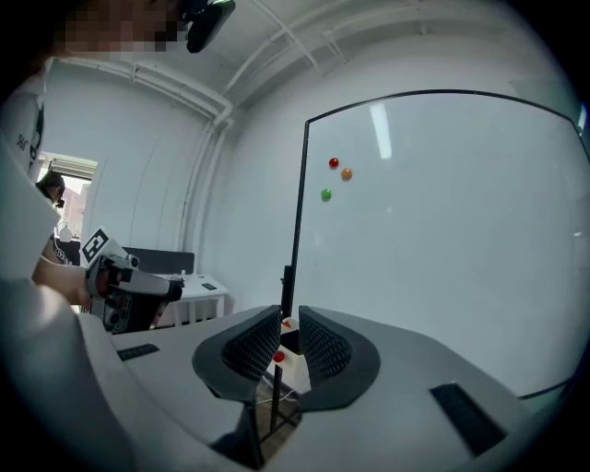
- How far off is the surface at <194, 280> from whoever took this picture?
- 117.5 centimeters.
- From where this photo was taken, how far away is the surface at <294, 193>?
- 93.9 centimeters.
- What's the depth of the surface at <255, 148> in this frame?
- 138.6 centimeters.
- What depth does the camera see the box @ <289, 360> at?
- 27.7 centimeters.
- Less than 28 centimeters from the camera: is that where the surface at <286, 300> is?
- No.
